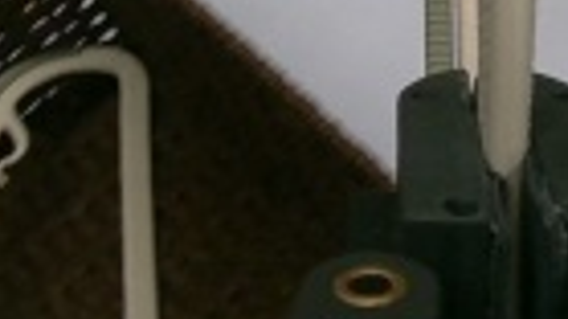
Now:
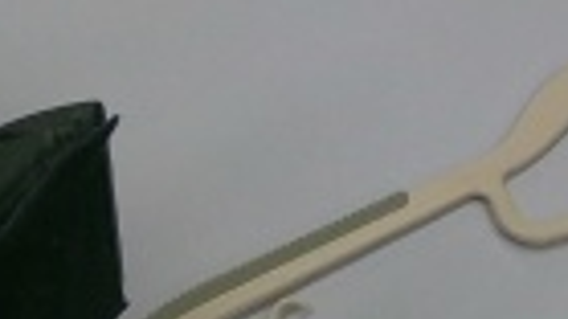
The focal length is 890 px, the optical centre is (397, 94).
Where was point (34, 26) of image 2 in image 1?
[400, 41]
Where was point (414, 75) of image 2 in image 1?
out of view
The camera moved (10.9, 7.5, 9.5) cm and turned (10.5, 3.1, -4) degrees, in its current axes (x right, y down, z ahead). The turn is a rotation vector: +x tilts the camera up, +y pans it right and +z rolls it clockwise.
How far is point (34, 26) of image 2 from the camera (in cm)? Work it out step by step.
Same point in image 1: (400, 41)
Lens distortion: small
Corrected for the turn = (400, 41) rotated by (-10.5, -3.1, 4) degrees = (350, 203)
Disparity in x = 350 - 34 = 316 px
Pixels from centre = 350 - 397 = -47 px
Depth = (focal length * move right - pixels from centre * move ahead) / disparity = (890 * 10.9 - (-47) * 9.5) / 316 = (9701 - (-446.5)) / 316 = 10147.5 / 316 = 32.1 cm
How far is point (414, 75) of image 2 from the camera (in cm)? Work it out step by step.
Same point in image 1: out of view, so can't triangulate
Estimated depth ~ 30.2 cm
